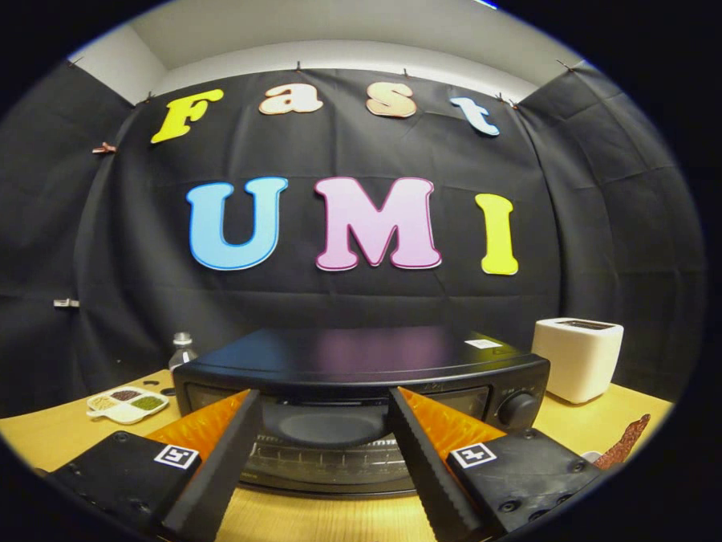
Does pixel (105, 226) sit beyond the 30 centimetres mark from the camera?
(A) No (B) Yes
(B) Yes
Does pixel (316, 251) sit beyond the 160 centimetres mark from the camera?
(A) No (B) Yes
(A) No
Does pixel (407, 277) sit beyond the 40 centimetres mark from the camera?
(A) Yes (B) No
(A) Yes
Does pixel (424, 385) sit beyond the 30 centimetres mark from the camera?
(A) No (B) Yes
(A) No
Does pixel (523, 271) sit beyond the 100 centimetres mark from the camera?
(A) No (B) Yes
(A) No
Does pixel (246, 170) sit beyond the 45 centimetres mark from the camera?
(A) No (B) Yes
(B) Yes
